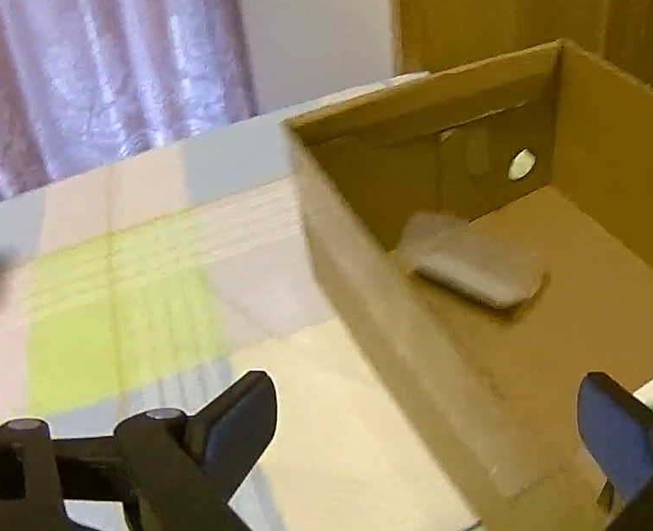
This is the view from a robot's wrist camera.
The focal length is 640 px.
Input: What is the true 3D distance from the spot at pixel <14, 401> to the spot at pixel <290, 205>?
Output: The spot at pixel <14, 401> and the spot at pixel <290, 205> are 266 millimeters apart.
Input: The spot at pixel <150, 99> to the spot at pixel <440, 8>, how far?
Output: Going straight from the spot at pixel <150, 99> to the spot at pixel <440, 8> covers 981 millimeters.
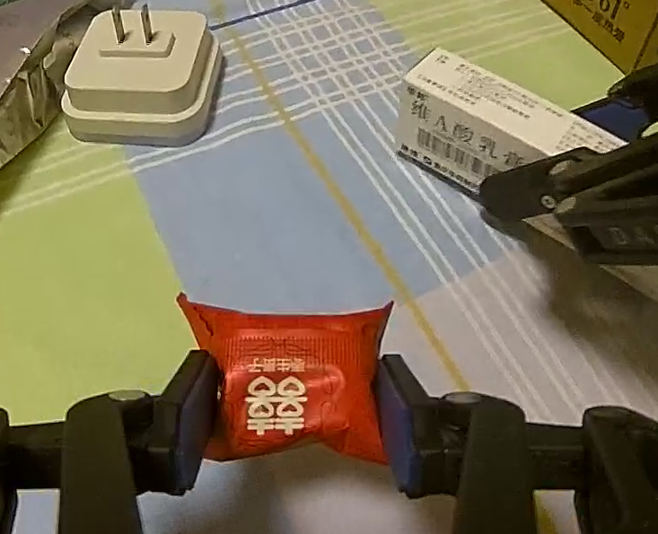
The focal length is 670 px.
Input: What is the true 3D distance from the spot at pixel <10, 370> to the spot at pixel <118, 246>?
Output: The spot at pixel <10, 370> and the spot at pixel <118, 246> are 62 millimeters apart.
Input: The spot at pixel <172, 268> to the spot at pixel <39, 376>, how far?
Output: Going straight from the spot at pixel <172, 268> to the spot at pixel <39, 376> covers 63 millimeters.
